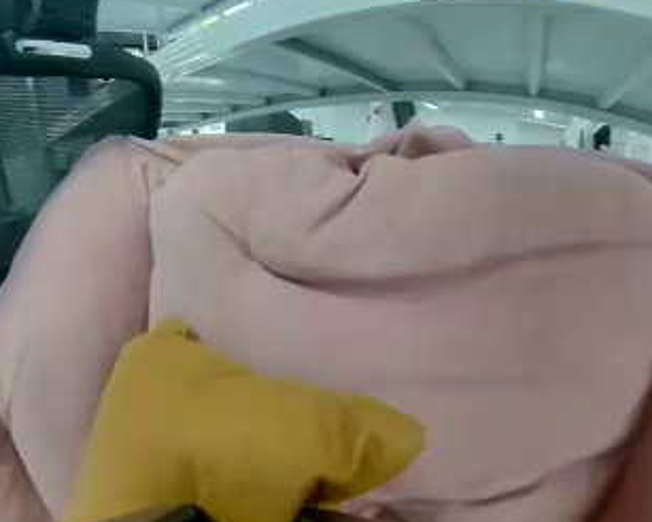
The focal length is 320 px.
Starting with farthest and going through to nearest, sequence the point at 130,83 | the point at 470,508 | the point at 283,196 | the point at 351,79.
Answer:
1. the point at 351,79
2. the point at 130,83
3. the point at 283,196
4. the point at 470,508

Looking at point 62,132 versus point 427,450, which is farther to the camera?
point 62,132

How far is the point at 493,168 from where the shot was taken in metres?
0.163

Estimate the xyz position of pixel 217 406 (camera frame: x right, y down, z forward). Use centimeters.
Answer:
(-3.6, 4.9, 9.7)

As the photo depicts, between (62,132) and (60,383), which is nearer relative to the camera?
(60,383)

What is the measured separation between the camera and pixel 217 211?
0.211 metres

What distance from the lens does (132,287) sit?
24.9 cm

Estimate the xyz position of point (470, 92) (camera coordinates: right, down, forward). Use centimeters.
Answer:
(35.4, -41.7, 78.1)

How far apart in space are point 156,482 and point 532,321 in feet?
0.536

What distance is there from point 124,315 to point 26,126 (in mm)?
268

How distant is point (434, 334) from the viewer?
0.143 m

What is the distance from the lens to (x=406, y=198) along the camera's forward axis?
6.54 inches

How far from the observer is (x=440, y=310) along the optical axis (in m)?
0.144

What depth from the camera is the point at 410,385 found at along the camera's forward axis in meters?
0.144

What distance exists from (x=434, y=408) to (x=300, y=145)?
186 mm

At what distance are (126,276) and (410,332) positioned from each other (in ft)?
0.773

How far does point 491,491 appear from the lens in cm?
12.4

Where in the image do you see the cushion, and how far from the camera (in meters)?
[230,438], 0.088 meters
